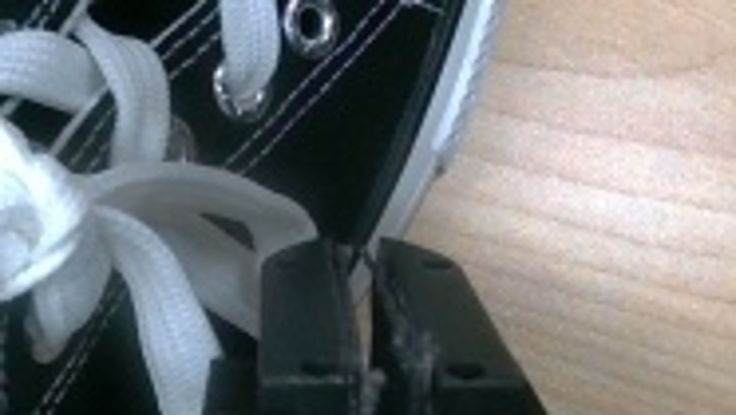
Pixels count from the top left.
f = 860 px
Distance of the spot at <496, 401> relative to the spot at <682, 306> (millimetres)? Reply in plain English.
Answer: The straight-line distance between the spot at <682, 306> and the spot at <496, 401> is 112 millimetres.
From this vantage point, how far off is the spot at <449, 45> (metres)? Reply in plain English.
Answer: The depth of the spot at <449, 45> is 0.134 metres.
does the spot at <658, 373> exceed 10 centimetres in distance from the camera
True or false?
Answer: true
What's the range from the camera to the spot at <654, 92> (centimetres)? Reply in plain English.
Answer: From where the picture was taken, the spot at <654, 92> is about 18.6 centimetres away.
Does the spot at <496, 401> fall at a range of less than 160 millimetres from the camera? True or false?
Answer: true
